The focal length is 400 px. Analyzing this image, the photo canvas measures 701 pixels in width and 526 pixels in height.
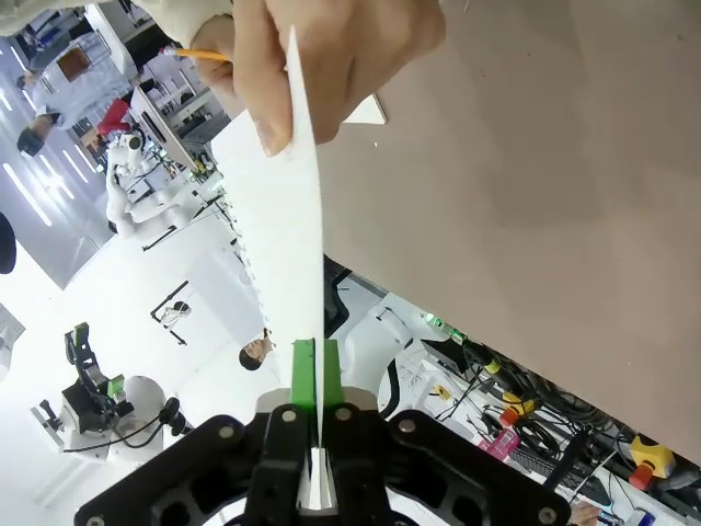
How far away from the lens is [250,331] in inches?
98.68

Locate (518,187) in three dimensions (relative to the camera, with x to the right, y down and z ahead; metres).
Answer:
(0.119, -0.060, 0.261)

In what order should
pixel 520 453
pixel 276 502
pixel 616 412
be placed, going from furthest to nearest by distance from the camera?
pixel 520 453
pixel 616 412
pixel 276 502

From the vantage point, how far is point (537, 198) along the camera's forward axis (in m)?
0.25

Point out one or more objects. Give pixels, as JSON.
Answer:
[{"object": "paper", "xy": [290, 241]}]

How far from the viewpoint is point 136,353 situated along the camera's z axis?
270.0cm

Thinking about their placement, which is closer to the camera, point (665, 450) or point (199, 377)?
point (665, 450)

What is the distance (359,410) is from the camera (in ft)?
0.36

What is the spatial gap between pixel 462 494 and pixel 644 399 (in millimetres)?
323

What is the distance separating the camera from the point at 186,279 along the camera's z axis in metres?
2.54

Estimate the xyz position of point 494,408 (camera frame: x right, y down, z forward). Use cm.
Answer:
(38.7, 36.4, 98.4)

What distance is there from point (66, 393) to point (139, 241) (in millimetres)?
1841

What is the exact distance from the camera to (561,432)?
776 millimetres

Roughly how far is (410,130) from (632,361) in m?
0.27

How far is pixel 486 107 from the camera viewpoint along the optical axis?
0.23 metres

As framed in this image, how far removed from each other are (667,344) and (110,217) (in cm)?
230.8

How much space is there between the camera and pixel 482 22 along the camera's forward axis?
18.1cm

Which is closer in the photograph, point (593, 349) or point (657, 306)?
point (657, 306)
